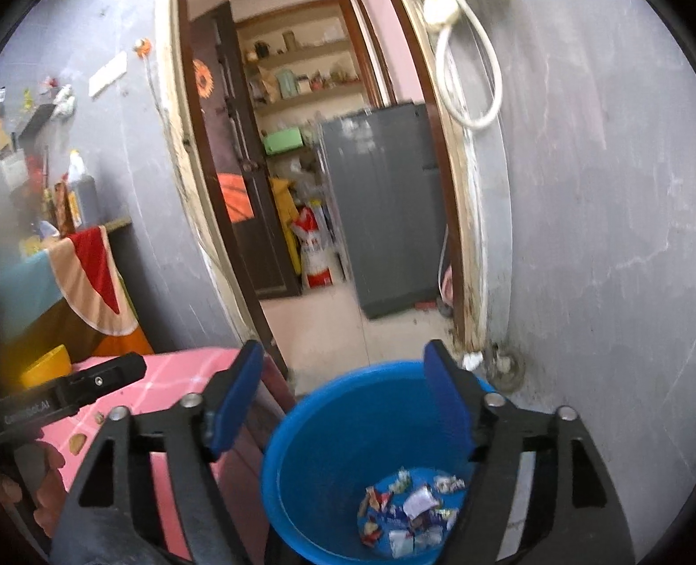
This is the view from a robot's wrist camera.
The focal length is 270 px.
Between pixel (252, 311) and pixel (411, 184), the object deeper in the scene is pixel (411, 184).
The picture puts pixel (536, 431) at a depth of 6 centimeters.
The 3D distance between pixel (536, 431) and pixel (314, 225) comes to 155 centimeters.
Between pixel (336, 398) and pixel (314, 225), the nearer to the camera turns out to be pixel (336, 398).
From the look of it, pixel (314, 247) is 157 centimeters from the camera.
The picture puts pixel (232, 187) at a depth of 134 centimeters.
